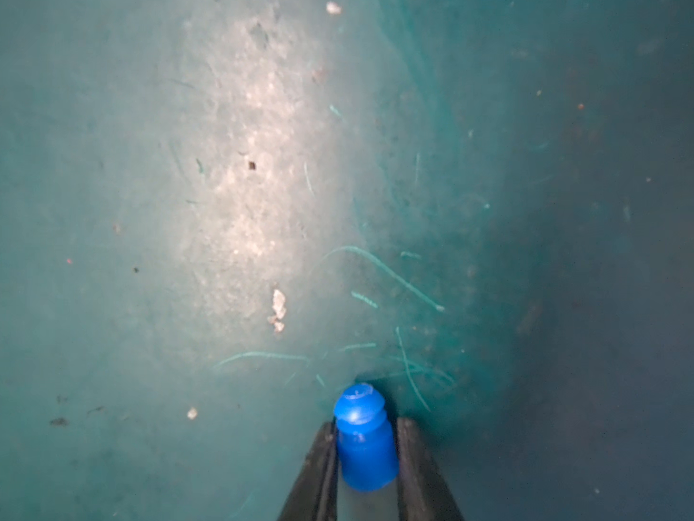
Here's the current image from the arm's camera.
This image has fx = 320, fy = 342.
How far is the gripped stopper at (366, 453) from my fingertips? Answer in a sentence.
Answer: The straight-line distance between the gripper tips and the gripped stopper at (366, 453) is 0.011 metres.
